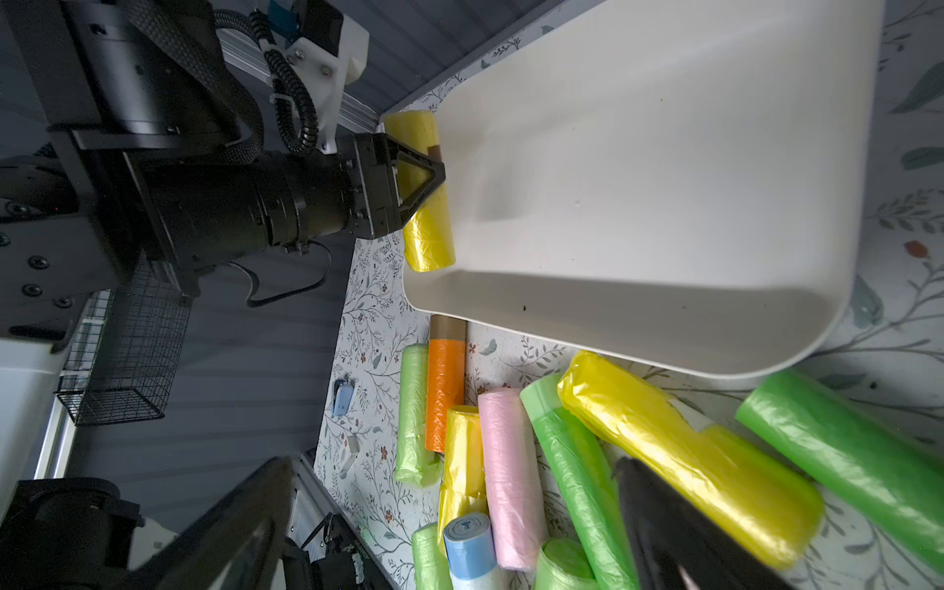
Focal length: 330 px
With only the camera's flash lighting them and equally reflective surfaces, which should I tell someone will look dimmer, the yellow roll at pixel (758, 500) or the pale pink roll at pixel (513, 482)?
The pale pink roll

Using a depth slice that isolates whichever of the blue-and-white roll at pixel (467, 539) and the yellow roll at pixel (758, 500) is nearer, would the slice exclude the yellow roll at pixel (758, 500)?
No

If the wrist camera rolled 180 degrees about its lens axis, on which side of the blue-and-white roll at pixel (467, 539) would the yellow roll at pixel (758, 500) appear, right or left?
Left

Should a hand pushing the yellow roll at pixel (758, 500) toward the gripper rest on its left side, camera's view?
No

